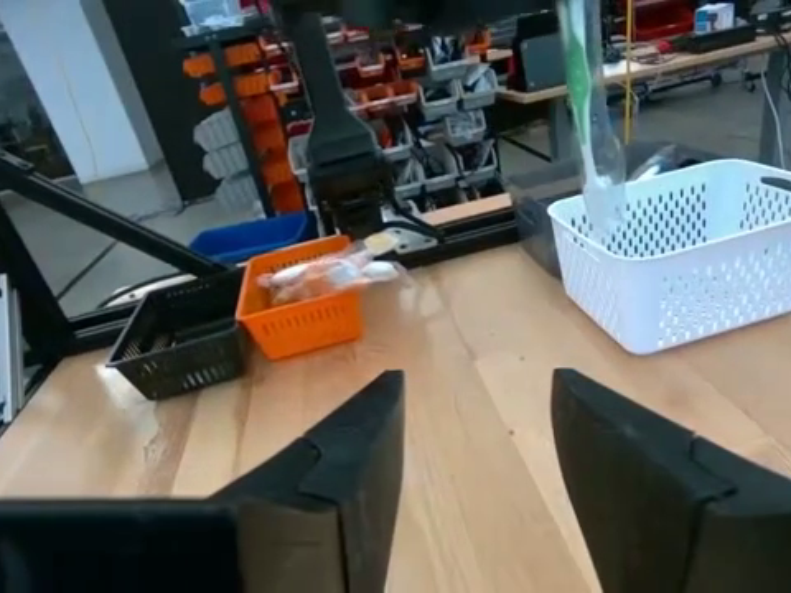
Prompt: Along the approach direction, how far must the gripper still advance to reach the basket @ (716, 261)?
[A] 5.5 in
[B] 9.9 in
Response: [B] 9.9 in

Prompt: On which side, left or right, of the fingers is the basket @ (716, 261)?
[A] right
[B] left
Response: [A] right

